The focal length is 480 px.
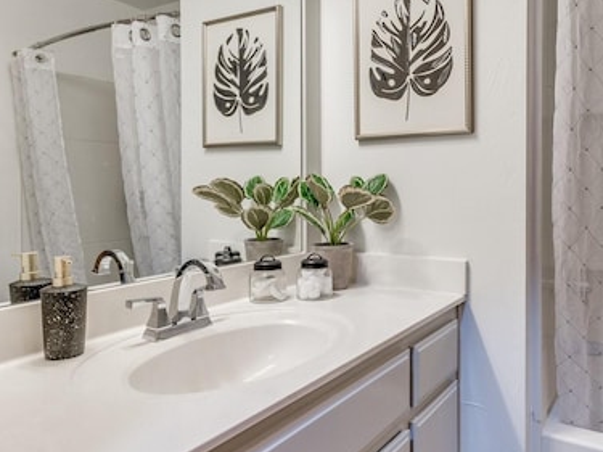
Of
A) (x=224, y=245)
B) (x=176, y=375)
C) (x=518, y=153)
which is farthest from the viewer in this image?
(x=224, y=245)

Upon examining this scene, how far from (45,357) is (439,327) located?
857mm

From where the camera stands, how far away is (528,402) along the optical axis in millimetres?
1264

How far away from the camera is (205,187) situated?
137 cm

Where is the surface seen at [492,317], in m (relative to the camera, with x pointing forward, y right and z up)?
(1.29, 0.54, -0.26)

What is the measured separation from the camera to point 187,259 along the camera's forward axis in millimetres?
1321

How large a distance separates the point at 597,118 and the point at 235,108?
105cm

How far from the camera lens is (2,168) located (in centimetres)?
99

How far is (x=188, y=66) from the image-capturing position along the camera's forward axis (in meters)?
1.33

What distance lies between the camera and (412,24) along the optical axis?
4.51 feet

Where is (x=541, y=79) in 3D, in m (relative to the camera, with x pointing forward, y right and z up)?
(1.26, 0.70, 0.43)

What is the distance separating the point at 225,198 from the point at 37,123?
50 centimetres

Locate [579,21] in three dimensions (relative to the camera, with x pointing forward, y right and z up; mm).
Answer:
(1168, 763, 563)

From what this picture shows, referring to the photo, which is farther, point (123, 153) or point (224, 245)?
point (224, 245)

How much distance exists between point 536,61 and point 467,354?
869 mm

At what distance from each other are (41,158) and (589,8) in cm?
138

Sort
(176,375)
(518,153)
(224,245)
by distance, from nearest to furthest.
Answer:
(176,375) → (518,153) → (224,245)

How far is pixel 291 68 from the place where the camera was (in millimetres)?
1569

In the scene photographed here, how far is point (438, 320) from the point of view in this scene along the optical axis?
1.22 metres

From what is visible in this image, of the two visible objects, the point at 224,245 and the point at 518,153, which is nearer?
the point at 518,153

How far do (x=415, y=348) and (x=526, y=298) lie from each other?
38 cm

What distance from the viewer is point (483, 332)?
1.31 m

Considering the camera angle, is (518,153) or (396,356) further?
(518,153)
